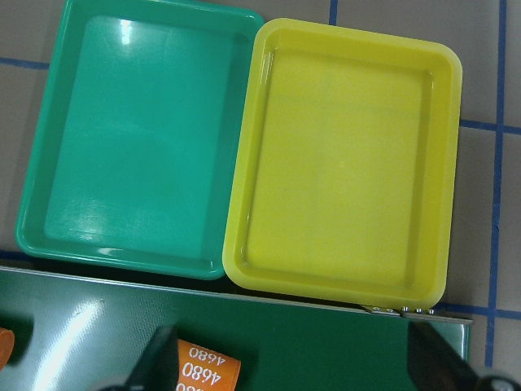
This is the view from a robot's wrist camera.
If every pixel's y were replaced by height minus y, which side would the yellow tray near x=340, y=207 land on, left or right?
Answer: right
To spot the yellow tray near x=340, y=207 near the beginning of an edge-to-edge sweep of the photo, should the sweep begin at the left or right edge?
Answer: right
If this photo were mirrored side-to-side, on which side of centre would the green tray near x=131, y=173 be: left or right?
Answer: right
